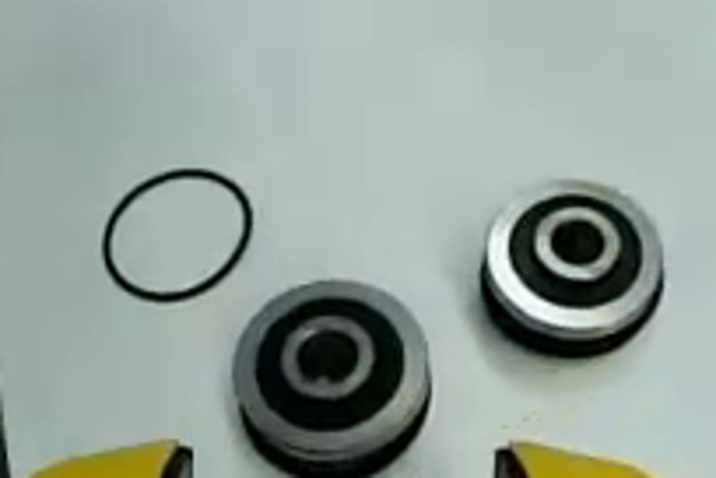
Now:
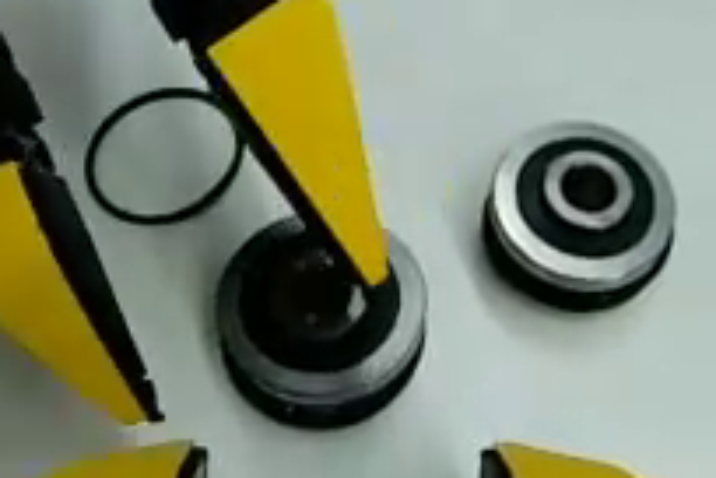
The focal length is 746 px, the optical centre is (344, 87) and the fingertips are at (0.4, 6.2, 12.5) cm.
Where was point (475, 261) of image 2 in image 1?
[474, 318]
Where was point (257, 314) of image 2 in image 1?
[272, 378]
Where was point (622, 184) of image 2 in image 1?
[610, 236]
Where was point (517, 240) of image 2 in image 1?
[512, 296]
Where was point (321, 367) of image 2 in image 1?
[333, 425]
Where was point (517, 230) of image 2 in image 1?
[512, 286]
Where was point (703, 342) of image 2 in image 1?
[698, 375]
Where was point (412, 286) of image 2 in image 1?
[414, 344]
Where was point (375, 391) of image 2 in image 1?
[384, 445]
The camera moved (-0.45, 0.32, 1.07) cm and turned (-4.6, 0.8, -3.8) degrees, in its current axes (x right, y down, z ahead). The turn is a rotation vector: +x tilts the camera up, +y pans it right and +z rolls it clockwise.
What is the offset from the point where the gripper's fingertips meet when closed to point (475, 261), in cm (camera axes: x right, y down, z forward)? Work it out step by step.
Same point in image 1: (474, 318)
Lens distortion: small
With the camera's turn undone = (474, 318) rotated by (4.6, -0.8, 3.8) degrees = (447, 261)
Parallax in x = 447 - 475 = -28 px
Pixels from centre = 447 - 344 = 103 px
Depth = (focal length * move right - pixels from centre * move ahead) / parallax = (746 * (-0.45) - 103 * 1.07) / (-28) = (-335.7 - 110.21) / (-28) = -445.91 / (-28) = 15.9 cm
Right of the camera = (x - centre x) * depth / focal length = (475 - 344) * 15.9 / 746 = 2.8 cm
Down from the camera = (y - centre y) * depth / focal length = (261 - 87) * 15.9 / 746 = 3.7 cm
From the fingertips = (right, down, depth) - fingertips = (2.8, 3.7, 15.9) - (0.4, 6.2, 12.5) = (2.4, -2.5, 3.4) cm
Would the fingertips close on that exact spot? no
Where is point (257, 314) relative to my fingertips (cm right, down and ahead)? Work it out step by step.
Same point in image 1: (272, 378)
Lens distortion: too large to triangulate
Estimated depth ~ 14.0 cm
Right of the camera ~ -1.7 cm
Down from the camera ~ 4.4 cm
From the fingertips = (right, down, depth) - fingertips = (-1.7, 4.4, 14.0) - (0.4, 6.2, 12.5) = (-2.1, -1.8, 1.5) cm
Would the fingertips close on that exact spot? maybe
